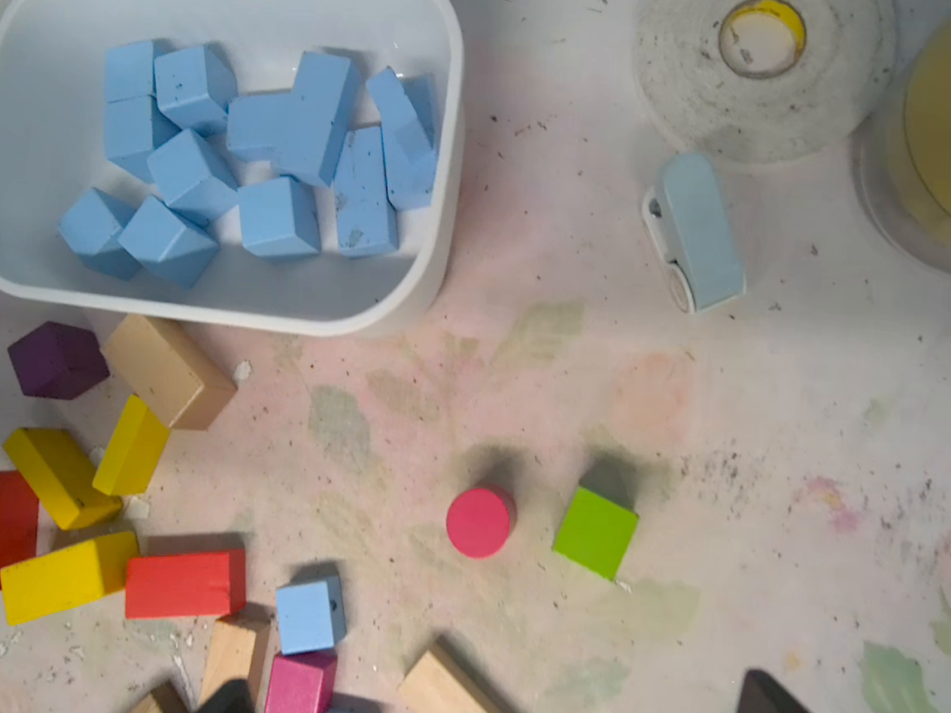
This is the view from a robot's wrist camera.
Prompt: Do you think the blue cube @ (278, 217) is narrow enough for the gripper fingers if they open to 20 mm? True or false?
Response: False.

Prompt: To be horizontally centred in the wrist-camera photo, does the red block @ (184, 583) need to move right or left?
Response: Right.

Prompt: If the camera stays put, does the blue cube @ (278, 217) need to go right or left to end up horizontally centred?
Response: Right.

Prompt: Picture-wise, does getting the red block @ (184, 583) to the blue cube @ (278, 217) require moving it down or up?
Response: Up.

